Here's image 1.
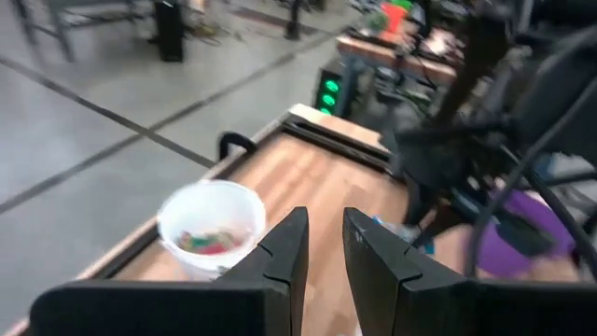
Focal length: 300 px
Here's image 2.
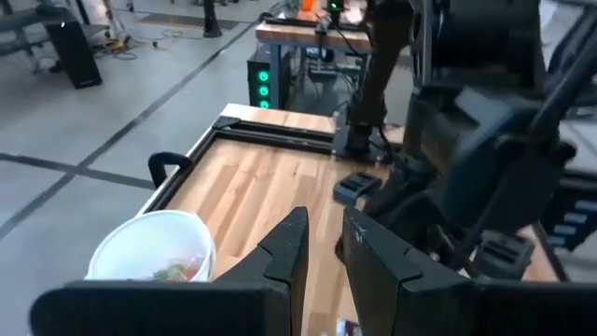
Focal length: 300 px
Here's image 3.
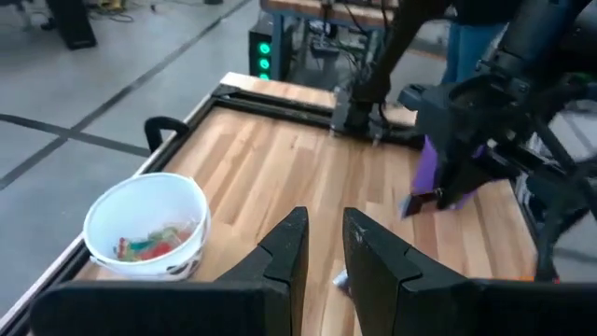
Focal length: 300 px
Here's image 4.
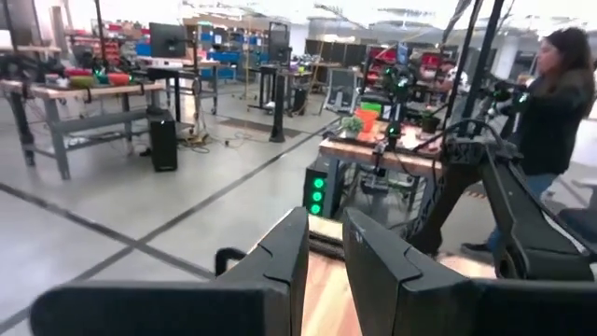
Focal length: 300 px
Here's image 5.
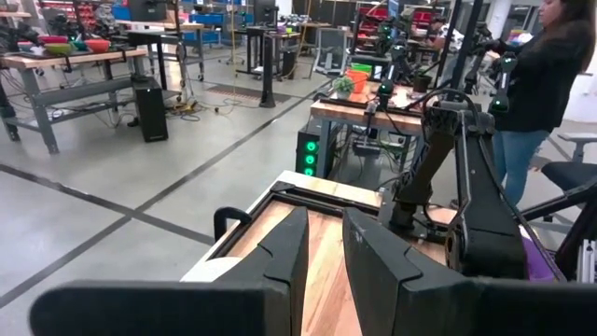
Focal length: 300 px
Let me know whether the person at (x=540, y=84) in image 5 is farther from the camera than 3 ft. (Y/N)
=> Y
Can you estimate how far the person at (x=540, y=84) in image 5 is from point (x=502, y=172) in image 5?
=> 1.8 ft
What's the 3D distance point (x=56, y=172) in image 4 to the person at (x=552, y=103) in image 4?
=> 13.8 ft
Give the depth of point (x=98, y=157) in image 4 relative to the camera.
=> 11.9 ft
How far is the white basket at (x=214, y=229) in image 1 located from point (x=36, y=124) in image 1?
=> 7.8 ft
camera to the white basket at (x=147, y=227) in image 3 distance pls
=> 1.5 ft
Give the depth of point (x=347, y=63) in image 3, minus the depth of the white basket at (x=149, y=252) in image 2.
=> 7.8 ft
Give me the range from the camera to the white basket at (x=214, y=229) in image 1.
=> 1.7 ft
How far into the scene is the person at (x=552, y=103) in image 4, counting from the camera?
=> 5.1 ft
